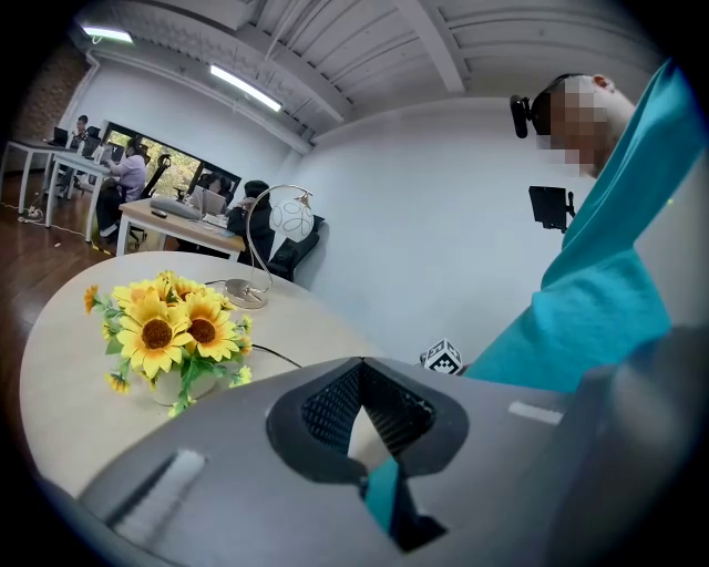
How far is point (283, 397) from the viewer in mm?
57

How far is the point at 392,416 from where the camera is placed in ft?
0.231

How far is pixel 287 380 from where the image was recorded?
0.236 ft

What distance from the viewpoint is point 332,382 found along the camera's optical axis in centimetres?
7.2

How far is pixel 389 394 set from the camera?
74 millimetres

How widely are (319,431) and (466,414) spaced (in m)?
0.062

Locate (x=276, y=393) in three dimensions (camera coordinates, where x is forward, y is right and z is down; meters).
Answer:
(0.060, -0.035, 0.050)

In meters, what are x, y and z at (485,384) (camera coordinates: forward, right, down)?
(0.058, 0.059, 0.049)

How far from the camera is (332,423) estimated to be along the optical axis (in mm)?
68

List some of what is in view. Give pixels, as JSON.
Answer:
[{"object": "lamp", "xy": [293, 220]}]

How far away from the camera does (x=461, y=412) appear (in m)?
0.045

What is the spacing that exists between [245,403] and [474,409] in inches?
3.51

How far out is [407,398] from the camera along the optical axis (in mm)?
62
